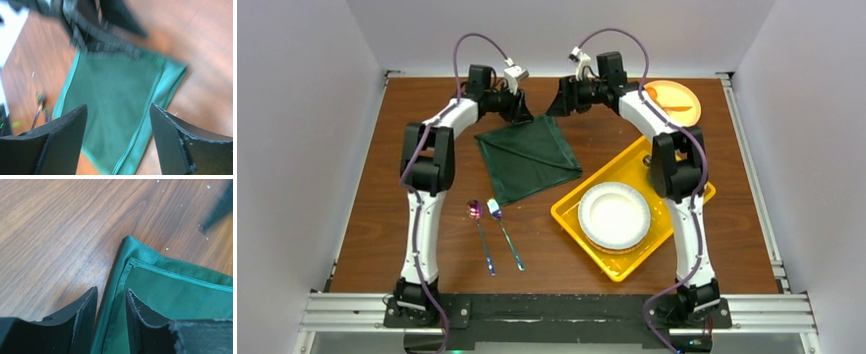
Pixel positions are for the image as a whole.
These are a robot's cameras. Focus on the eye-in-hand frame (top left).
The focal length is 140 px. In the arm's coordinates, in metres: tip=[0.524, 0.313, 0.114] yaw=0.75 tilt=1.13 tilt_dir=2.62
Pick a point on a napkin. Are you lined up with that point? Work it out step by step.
Napkin: at (116, 87)
Going straight down, the gripper lands at: (150, 109)
Gap right in the image ≈ -0.064 m
Gap up in the image ≈ 0.041 m
Image right, in the arm's axes = (cos(yaw), sin(yaw)) = (cos(0.75), sin(0.75)) = (0.732, 0.682)
Image up, in the arm's axes = (-sin(yaw), cos(yaw)) = (-0.682, 0.732)
Move = gap right * image right + gap up * image up = -0.064 * (0.732, 0.682) + 0.041 * (-0.682, 0.732) = (-0.075, -0.014) m
New position = tip + move = (0.524, 0.313) + (-0.075, -0.014) = (0.449, 0.299) m
Distance to move = sqrt((-0.075)^2 + (-0.014)^2) = 0.076 m
Lined up (within 0.02 m)? 0.076 >= 0.02, so no
